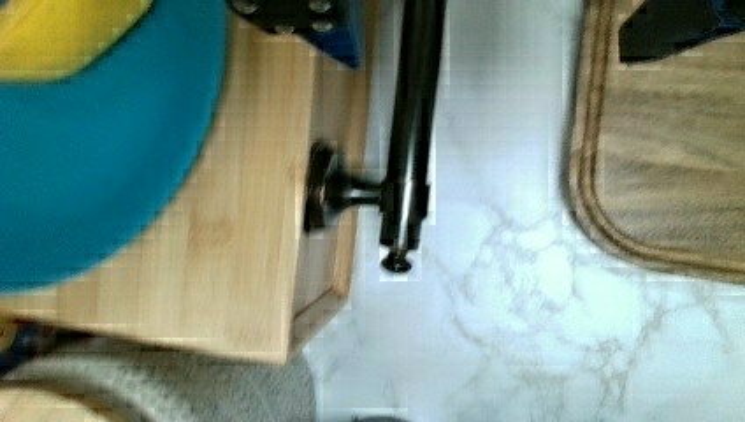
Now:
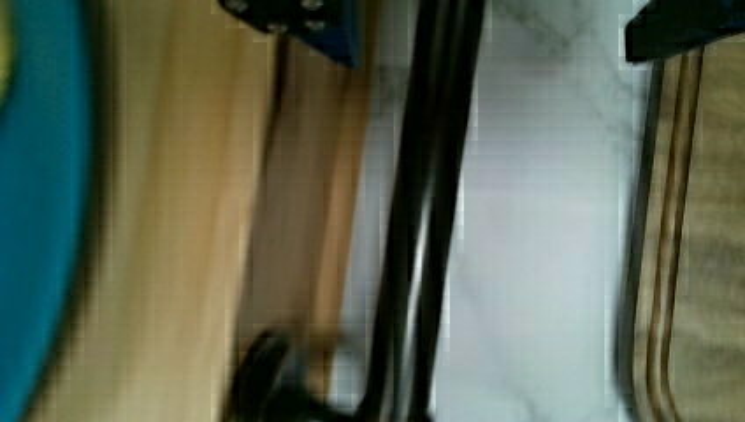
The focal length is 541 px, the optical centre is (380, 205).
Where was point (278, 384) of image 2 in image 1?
[330, 169]
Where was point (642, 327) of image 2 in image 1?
[576, 149]
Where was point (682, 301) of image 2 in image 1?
[605, 132]
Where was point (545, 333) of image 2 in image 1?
[511, 164]
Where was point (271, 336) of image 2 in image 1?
[322, 144]
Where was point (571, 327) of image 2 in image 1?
[530, 159]
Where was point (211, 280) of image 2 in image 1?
[298, 81]
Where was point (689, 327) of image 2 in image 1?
[609, 149]
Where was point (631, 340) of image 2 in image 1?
[568, 160]
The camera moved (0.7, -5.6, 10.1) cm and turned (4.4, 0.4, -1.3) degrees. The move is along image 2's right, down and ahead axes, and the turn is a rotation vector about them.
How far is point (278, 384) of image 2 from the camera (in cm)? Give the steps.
Same point in image 1: (330, 169)
Lens distortion: small
With the camera's turn undone = (330, 169) rotated by (-4.4, -0.4, 1.3) degrees = (327, 209)
Shift in y = 209 - 384 = -175 px
Pixels from centre = 209 - 205 = 4 px
Depth = (focal length * move down - pixels from centre * move ahead) / shift = (541 * (-5.6) - 4 * 10.1) / (-175) = (-3029.6 - 40.4) / (-175) = -3070 / (-175) = 17.5 cm
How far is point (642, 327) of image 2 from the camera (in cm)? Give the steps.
Same point in image 1: (576, 149)
Lens distortion: small
With the camera's turn undone = (576, 149) rotated by (-4.4, -0.4, 1.3) degrees = (572, 195)
Shift in y = 195 - 327 = -132 px
Pixels from centre = 195 - 205 = -10 px
Depth = (focal length * move down - pixels from centre * move ahead) / shift = (541 * (-5.6) - (-10) * 10.1) / (-132) = (-3029.6 - (-101)) / (-132) = -2928.6 / (-132) = 22.2 cm
